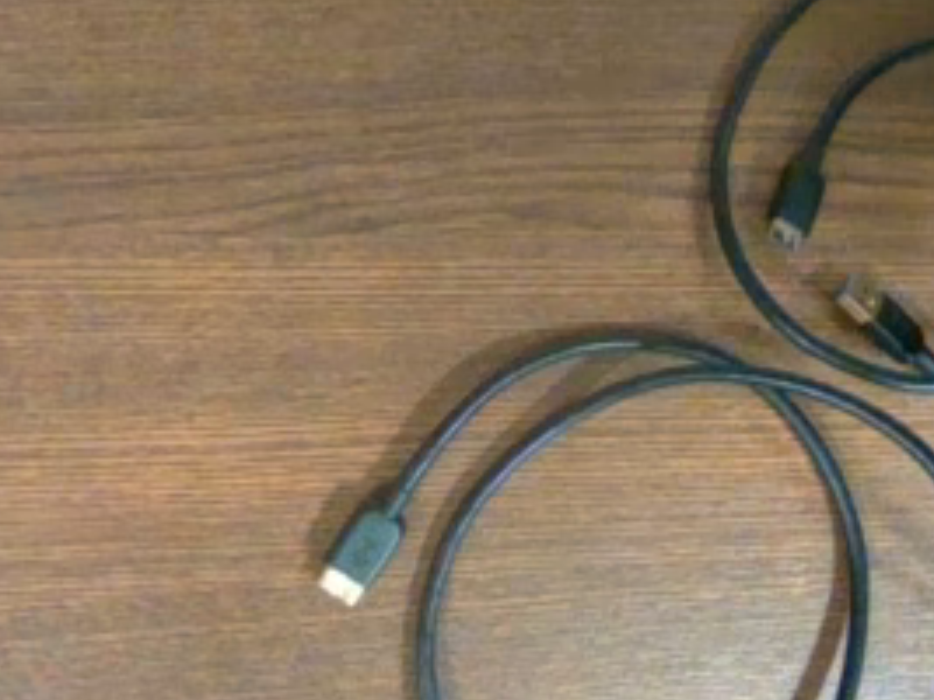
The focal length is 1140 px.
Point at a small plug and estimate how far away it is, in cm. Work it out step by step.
Location: (365, 544)
Endpoints: (335, 598), (387, 511)
Apparent size = sqrt((387 - 335)^2 + (598 - 511)^2) = 101 px
Actual size: about 2.7 cm
Depth = focal length * actual size / apparent size = 1140 * 2.7 / 101 = 30.5 cm
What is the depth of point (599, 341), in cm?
34.5
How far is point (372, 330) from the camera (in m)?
0.336
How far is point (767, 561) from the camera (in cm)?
34.4
